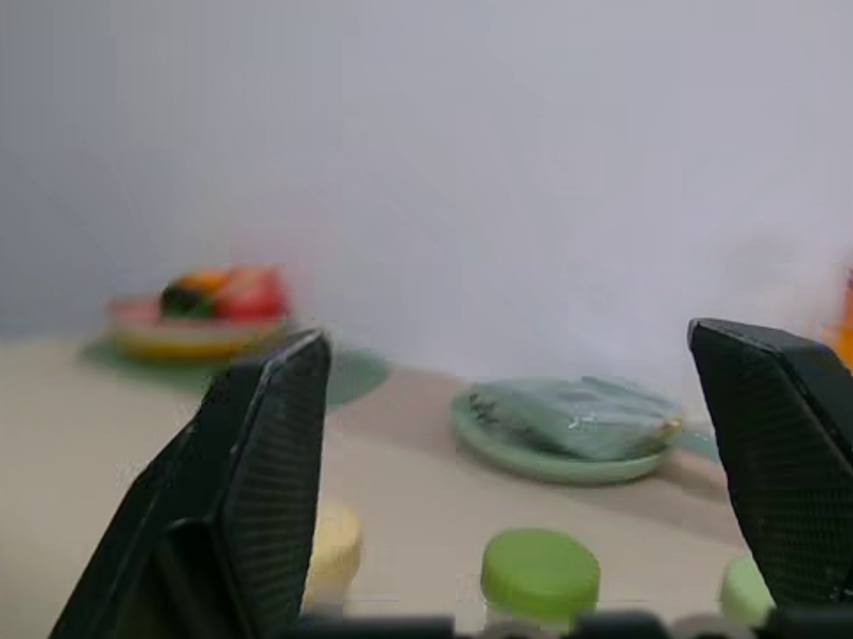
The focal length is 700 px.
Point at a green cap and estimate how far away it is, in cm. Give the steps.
Position in the image: (539, 572)
Edges: (483, 575), (599, 575)
Span in pixels = 599 - 483 = 116 px
Real span ≈ 3.4 cm
Depth = focal length × real span / span in pixels = 700 × 3.4 / 116 = 20.5 cm
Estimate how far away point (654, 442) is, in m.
0.513
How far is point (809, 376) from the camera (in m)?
0.074
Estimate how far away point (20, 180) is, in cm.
101.0
